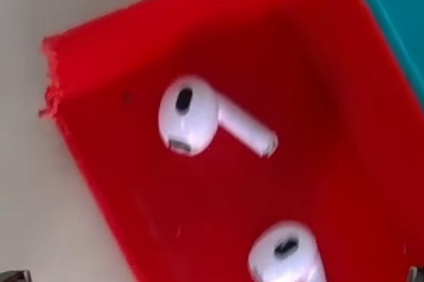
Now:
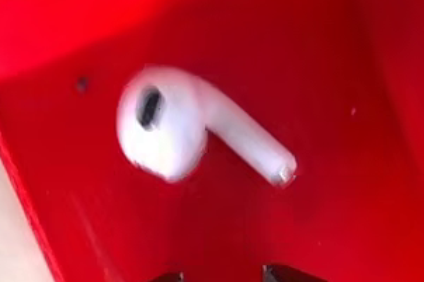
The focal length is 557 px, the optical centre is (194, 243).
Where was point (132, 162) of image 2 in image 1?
[166, 142]
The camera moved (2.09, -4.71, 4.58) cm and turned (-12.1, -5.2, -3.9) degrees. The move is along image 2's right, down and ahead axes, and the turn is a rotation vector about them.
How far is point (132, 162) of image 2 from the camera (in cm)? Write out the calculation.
In image 1: (166, 142)
Lens distortion: small
Corrected for the turn = (166, 142) rotated by (12.1, 5.2, 3.9) degrees = (228, 14)
Shift in y = 14 - 162 = -148 px
Pixels from centre = 14 - 243 = -229 px
Depth = (focal length * move down - pixels from centre * move ahead) / shift = (557 * (-4.71) - (-229) * 4.58) / (-148) = (-2623.47 - (-1048.82)) / (-148) = -1574.65 / (-148) = 10.6 cm
